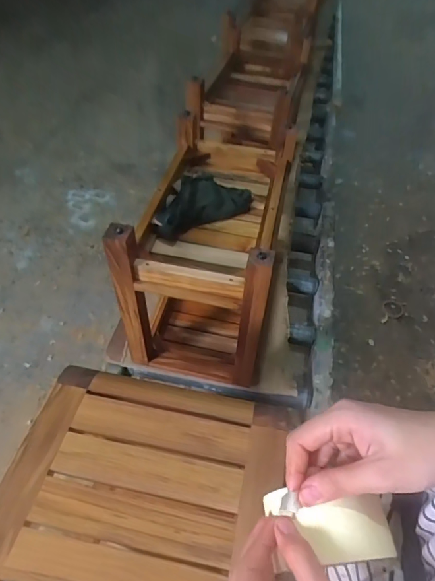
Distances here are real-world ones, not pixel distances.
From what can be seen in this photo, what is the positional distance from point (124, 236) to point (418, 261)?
162.6 cm

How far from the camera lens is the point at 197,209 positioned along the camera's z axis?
919mm

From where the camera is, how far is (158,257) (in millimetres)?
841

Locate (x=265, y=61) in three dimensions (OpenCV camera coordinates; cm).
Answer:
(18.2, -87.2, 154.3)

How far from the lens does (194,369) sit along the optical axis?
1.020 meters

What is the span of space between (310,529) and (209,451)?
0.220 m

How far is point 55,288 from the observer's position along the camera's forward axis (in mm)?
1715

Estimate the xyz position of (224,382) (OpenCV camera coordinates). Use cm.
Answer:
(1.8, 23.4, 103.2)

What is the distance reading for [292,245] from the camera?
4.887 ft

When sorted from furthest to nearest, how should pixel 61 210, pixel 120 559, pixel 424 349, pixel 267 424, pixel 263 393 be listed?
pixel 61 210 → pixel 424 349 → pixel 263 393 → pixel 267 424 → pixel 120 559

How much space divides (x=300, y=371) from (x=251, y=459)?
42.79 inches

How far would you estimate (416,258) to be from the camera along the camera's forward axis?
75.90 inches

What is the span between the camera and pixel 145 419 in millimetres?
499

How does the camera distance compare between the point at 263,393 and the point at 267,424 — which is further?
the point at 263,393

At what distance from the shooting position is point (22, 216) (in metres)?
1.993

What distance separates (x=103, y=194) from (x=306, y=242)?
1.211 meters

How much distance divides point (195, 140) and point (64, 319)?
0.923 m

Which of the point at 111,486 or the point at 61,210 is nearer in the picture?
the point at 111,486

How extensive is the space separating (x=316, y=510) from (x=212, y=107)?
116.2 centimetres

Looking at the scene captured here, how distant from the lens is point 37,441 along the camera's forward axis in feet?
1.552

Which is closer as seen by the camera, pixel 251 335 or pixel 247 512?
pixel 247 512

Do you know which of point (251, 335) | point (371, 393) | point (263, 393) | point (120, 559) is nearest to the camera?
point (120, 559)

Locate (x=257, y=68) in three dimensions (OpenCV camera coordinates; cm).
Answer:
(14.6, -81.1, 148.7)
